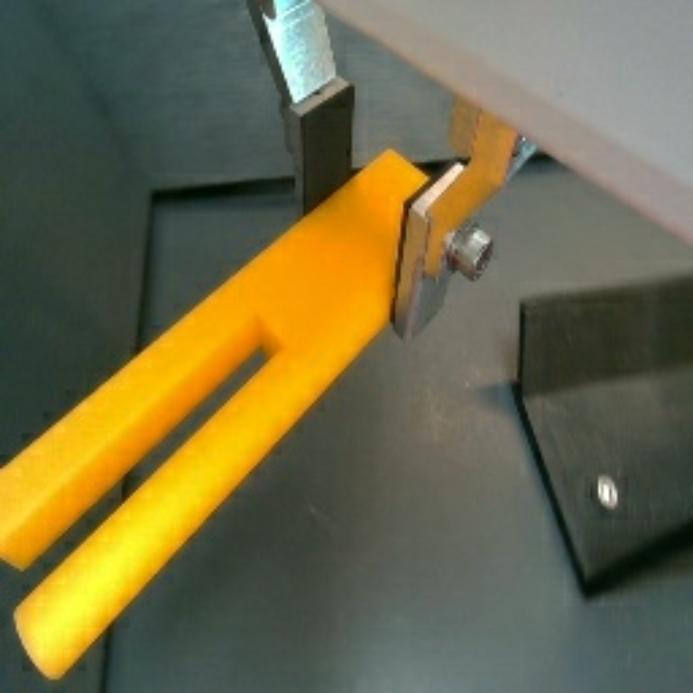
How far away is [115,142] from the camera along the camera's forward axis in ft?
0.885

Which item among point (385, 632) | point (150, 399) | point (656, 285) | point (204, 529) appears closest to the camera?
point (150, 399)

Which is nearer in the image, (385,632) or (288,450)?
(385,632)

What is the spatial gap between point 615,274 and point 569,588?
0.169 meters

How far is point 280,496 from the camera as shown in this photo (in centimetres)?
20.7

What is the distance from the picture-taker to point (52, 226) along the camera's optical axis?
21.4 cm

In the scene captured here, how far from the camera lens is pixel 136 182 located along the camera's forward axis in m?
0.274

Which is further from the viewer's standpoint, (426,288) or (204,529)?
(204,529)

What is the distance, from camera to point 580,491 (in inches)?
8.18

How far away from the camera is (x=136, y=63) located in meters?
0.269

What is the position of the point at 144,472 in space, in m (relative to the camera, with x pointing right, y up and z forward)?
(-0.096, -0.046, 0.209)

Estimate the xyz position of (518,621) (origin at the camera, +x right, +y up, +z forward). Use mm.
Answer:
(80, -91, 188)

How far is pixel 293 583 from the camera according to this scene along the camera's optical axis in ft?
0.624

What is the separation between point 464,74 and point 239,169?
0.814 ft

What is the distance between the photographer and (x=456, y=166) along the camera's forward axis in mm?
108

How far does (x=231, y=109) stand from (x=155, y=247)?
8.5 cm

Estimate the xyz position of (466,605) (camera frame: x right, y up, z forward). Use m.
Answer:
(0.058, -0.086, 0.190)

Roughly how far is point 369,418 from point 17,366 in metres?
0.162

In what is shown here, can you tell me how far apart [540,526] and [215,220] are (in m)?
0.237

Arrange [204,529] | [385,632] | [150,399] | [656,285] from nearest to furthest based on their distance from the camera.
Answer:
1. [150,399]
2. [385,632]
3. [204,529]
4. [656,285]

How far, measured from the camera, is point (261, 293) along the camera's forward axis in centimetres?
12.5

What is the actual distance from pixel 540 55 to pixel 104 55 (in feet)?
0.966

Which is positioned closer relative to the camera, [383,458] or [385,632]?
[385,632]
